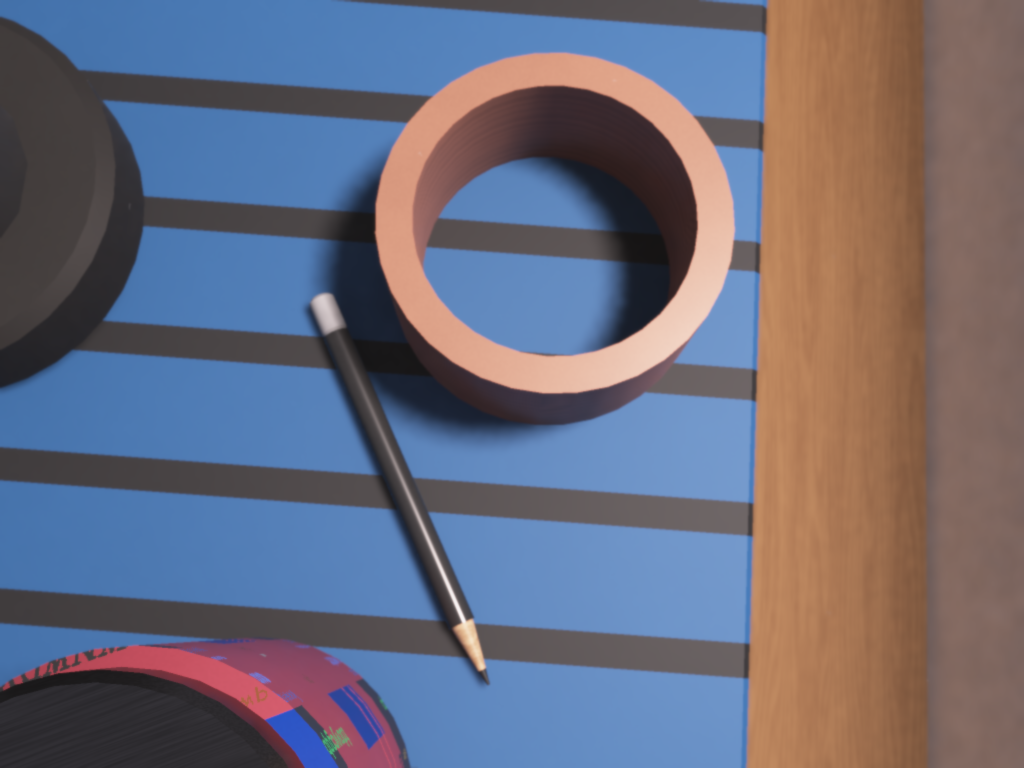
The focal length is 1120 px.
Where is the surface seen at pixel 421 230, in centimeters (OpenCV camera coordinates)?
(-2.6, -4.5, 32.5)

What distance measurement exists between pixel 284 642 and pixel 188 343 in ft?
0.318

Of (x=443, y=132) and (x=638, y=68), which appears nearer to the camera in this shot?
(x=443, y=132)

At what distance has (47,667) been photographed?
0.203m

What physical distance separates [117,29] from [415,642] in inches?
8.48

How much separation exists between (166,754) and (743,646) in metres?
0.186

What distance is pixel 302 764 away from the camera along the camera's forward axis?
0.636 ft

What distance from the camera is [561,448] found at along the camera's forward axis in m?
0.332

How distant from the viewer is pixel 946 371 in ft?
3.043

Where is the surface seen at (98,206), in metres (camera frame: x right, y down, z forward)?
(-0.115, -0.049, 0.310)

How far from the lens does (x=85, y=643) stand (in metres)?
0.318

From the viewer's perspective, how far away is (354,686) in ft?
0.938

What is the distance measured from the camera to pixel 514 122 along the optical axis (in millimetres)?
324

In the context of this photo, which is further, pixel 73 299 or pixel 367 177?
pixel 367 177

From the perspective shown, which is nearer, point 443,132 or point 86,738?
point 86,738

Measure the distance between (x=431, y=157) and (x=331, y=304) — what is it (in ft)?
0.190

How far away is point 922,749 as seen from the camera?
35.76 inches
